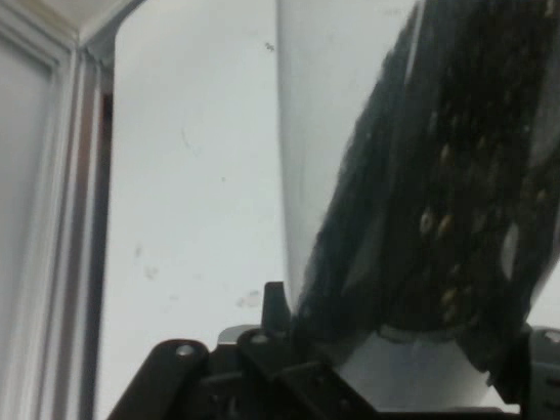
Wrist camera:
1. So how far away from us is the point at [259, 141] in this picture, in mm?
502
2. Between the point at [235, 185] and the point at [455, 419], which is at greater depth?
point at [235, 185]
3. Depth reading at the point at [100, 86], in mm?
933
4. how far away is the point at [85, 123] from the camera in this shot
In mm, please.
858
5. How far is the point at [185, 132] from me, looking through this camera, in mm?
579
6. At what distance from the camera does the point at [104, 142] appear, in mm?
876
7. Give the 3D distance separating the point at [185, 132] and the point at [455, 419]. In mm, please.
500
